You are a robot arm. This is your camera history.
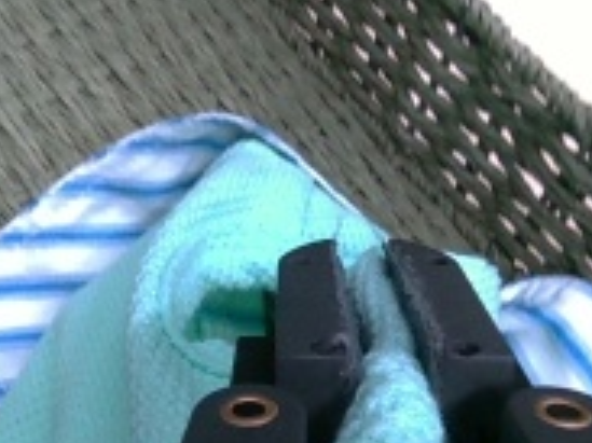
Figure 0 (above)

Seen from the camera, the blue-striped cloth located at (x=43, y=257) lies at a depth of 19.1cm.
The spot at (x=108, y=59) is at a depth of 23.2cm.
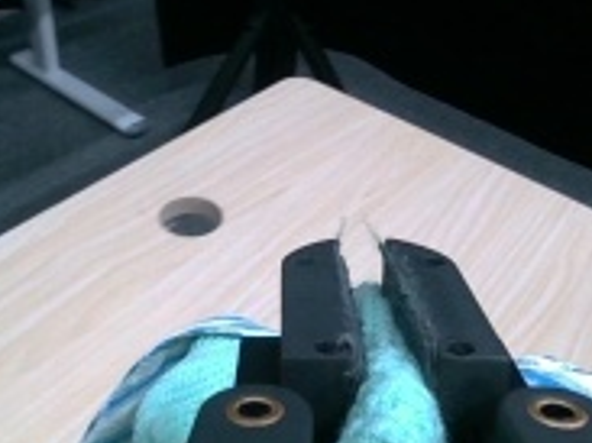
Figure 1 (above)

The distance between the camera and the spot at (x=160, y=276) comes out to 50.2cm.
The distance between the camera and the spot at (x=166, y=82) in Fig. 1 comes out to 201.2cm.
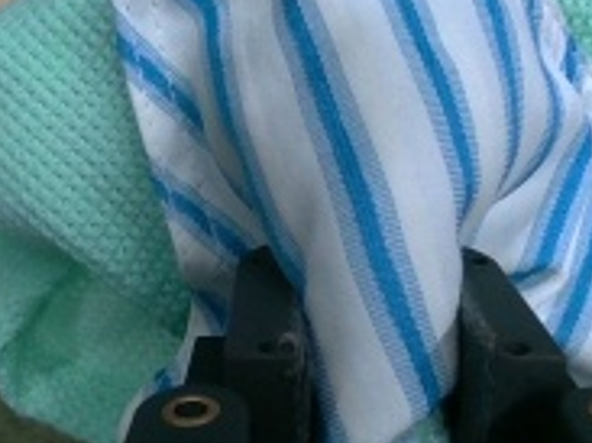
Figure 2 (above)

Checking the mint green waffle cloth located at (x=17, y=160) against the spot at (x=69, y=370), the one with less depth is the mint green waffle cloth located at (x=17, y=160).
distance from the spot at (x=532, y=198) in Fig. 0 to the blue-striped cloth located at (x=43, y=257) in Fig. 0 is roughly 13.3cm
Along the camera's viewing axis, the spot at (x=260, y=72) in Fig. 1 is 183.0cm out.
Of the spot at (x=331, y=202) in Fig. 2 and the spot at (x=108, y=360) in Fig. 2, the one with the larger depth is the spot at (x=108, y=360) in Fig. 2.
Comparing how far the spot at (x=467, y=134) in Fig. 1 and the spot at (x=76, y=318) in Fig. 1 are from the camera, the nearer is the spot at (x=76, y=318) in Fig. 1.
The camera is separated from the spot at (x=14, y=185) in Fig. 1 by 161.0cm.
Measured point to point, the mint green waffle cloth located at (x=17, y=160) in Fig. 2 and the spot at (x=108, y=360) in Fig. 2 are 4.7cm apart.
